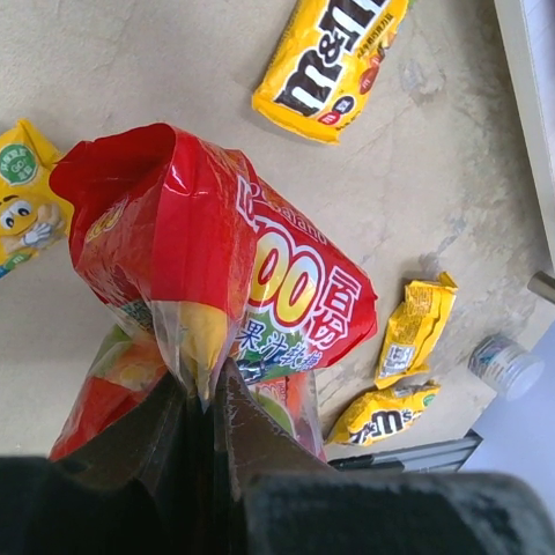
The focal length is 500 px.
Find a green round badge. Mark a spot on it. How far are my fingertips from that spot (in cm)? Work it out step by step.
Where the fingertips would meet: at (206, 366), depth ≈ 14.8 cm
Green round badge: at (15, 156), depth ≈ 19.2 cm
Ahead = object depth - fingertip depth = 19.2 - 14.8 = 4.4 cm
Right of the fingertips ≈ -7.6 cm
Down from the fingertips ≈ -7.4 cm
Distance = √(ahead² + right² + down²) = √(4.4² + (-7.6)² + (-7.4)²) = 11.5 cm
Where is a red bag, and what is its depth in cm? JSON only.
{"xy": [216, 272], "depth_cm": 11.5}
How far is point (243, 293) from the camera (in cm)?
12.4
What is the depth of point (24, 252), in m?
0.219
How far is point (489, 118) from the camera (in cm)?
36.0
